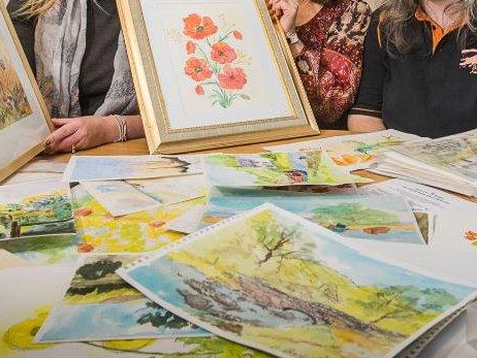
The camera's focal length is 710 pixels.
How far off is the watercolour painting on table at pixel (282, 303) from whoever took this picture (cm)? About 73.5 centimetres.
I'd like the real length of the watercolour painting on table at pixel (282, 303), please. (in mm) About 364 millimetres.
